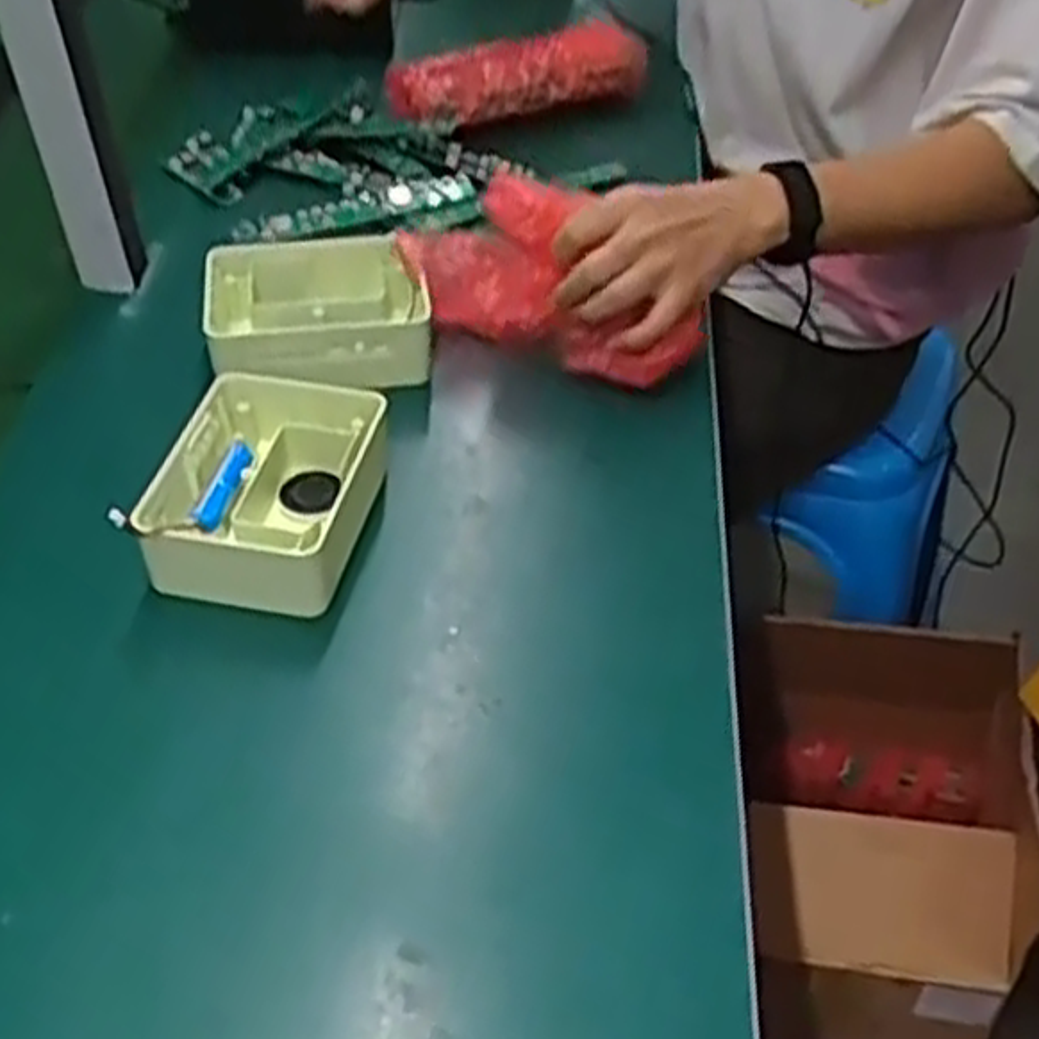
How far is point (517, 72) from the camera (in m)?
1.006
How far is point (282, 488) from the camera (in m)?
0.704
